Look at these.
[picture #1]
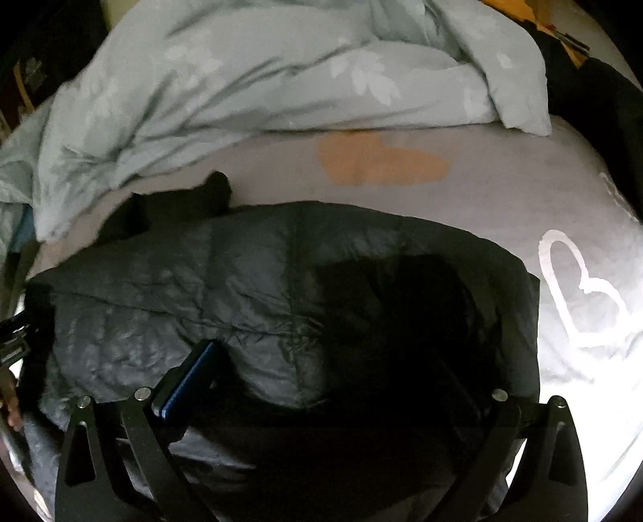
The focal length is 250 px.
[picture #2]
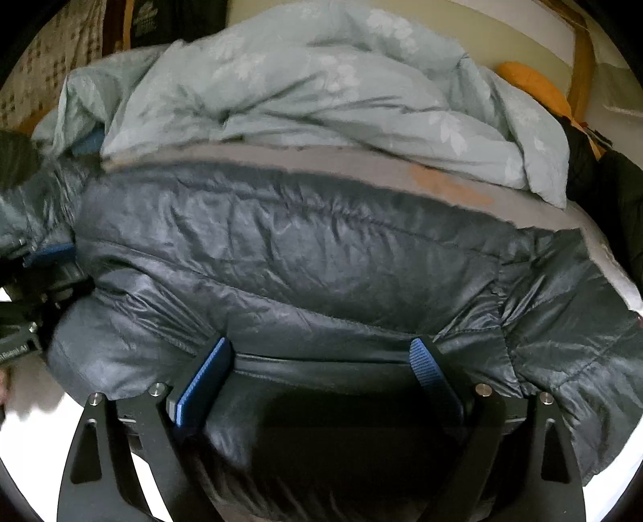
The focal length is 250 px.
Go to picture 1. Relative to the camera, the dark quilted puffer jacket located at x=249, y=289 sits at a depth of 10.6 centimeters.
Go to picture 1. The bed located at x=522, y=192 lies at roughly 17.7 centimeters from the camera.
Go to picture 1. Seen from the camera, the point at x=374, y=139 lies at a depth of 23.4 centimeters.
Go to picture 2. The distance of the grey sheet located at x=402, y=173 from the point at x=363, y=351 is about 27.3 centimeters.
